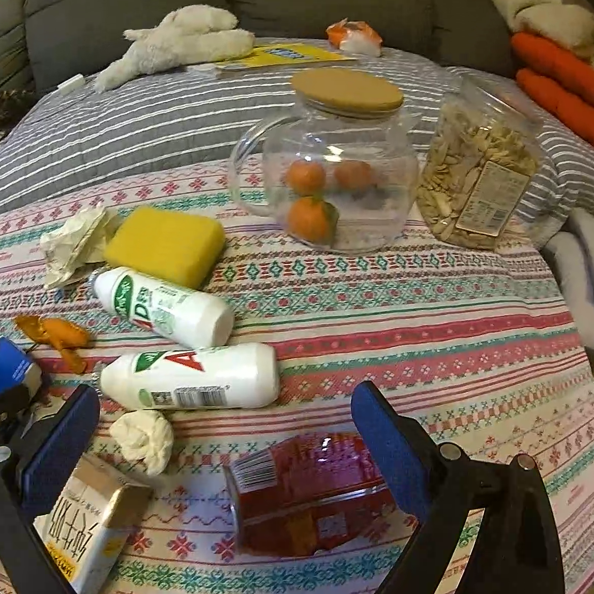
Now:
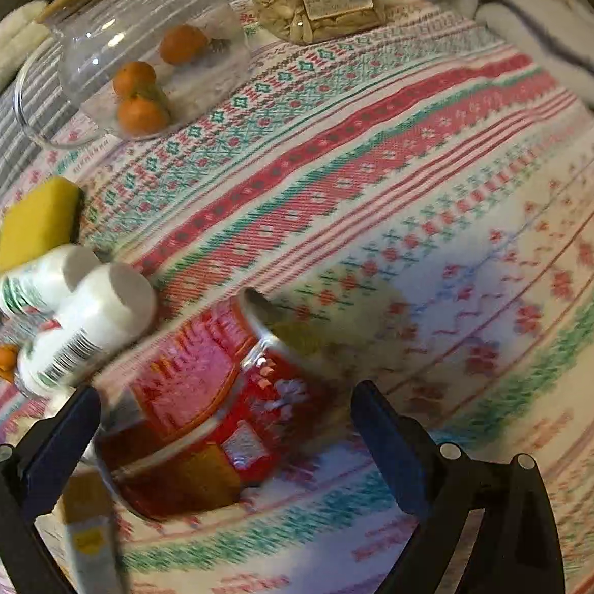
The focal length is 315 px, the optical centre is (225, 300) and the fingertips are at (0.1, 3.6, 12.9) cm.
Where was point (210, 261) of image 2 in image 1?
[325, 378]
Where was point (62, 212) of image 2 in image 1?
[208, 256]
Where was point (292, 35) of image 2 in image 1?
[436, 227]
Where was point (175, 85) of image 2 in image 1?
[338, 207]
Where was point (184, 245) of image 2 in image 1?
[309, 355]
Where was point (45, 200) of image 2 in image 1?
[199, 234]
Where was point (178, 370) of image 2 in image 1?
[308, 459]
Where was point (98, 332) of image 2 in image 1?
[238, 394]
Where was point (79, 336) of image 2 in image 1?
[220, 389]
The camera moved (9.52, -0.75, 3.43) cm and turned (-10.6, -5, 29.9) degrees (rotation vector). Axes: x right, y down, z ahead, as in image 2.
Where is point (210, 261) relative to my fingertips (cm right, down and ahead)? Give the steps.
Match in image 1: (325, 378)
Lens distortion: small
Corrected for the turn = (325, 378) rotated by (10.6, 5, -29.9) degrees = (365, 254)
Parallax in x = 365 - 210 = 155 px
Pixels from centre = 365 - 225 = 140 px
Depth = (focal length * move right - pixels from centre * move ahead) / parallax = (315 * 9.52 - 140 * 3.43) / 155 = (2998.8 - 480.2) / 155 = 2518.6 / 155 = 16.2 cm
Right of the camera = (x - centre x) * depth / focal length = (210 - 225) * 16.2 / 315 = -0.8 cm
Down from the camera = (y - centre y) * depth / focal length = (261 - 300) * 16.2 / 315 = -2.0 cm
From the fingertips = (right, down, depth) - fingertips = (-0.8, -2.0, 16.2) - (0.1, 3.6, 12.9) = (-0.9, -5.6, 3.3) cm
Between the fingers? no
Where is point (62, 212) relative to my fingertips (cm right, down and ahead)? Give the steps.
Match in image 1: (208, 256)
Lens distortion: too large to triangulate
Depth ≈ 19.3 cm
Right of the camera ≈ -11.4 cm
Down from the camera ≈ -6.2 cm
From the fingertips = (right, down, depth) - fingertips = (-11.4, -6.2, 19.3) - (0.1, 3.6, 12.9) = (-11.5, -9.8, 6.4) cm
Between the fingers? no
